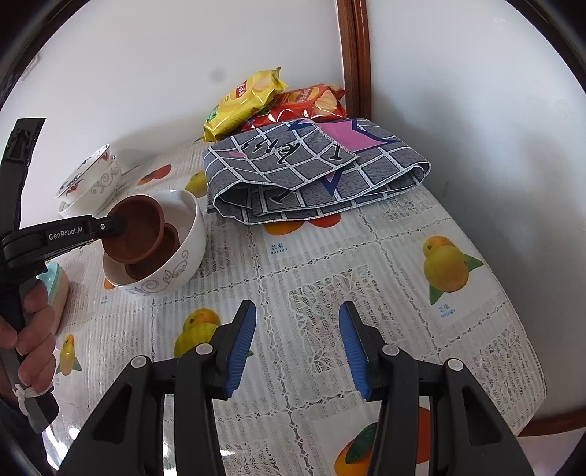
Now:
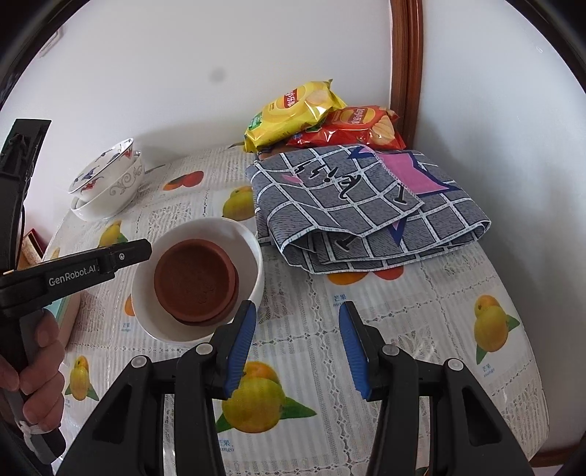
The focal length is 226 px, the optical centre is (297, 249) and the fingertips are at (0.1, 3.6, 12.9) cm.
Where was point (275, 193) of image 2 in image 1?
[217, 165]
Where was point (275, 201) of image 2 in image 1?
[216, 170]
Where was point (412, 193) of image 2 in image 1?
[348, 150]
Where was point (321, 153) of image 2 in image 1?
[264, 130]
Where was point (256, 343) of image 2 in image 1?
[203, 292]
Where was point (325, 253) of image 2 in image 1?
[260, 207]
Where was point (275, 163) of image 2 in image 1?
[224, 145]
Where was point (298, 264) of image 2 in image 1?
[231, 215]
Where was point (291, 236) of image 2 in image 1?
[220, 190]
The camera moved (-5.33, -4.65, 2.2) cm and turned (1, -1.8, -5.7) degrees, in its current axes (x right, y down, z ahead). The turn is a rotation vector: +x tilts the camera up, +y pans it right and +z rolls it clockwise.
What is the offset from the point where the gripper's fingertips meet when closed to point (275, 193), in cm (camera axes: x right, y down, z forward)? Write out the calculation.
In image 1: (217, 165)
Lens distortion: too large to triangulate
Estimated depth ≈ 21.8 cm
Right of the camera ≈ -2.2 cm
Down from the camera ≈ -5.6 cm
Offset = (right, down, depth) - fingertips = (-2.2, -5.6, 21.8) - (0.1, 3.6, 12.9) = (-2.3, -9.2, 8.9) cm
Is that point where the fingertips would close? no
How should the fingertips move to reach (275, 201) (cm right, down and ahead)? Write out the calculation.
In image 1: (216, 170)
Lens distortion: too large to triangulate
Estimated depth ≈ 20.9 cm
Right of the camera = (x - centre x) * depth / focal length = (275 - 297) * 20.9 / 226 = -2.0 cm
Down from the camera = (y - centre y) * depth / focal length = (201 - 249) * 20.9 / 226 = -4.4 cm
Offset = (right, down, depth) - fingertips = (-2.0, -4.4, 20.9) - (0.1, 3.6, 12.9) = (-2.1, -8.0, 8.0) cm
Is that point where the fingertips would close? no
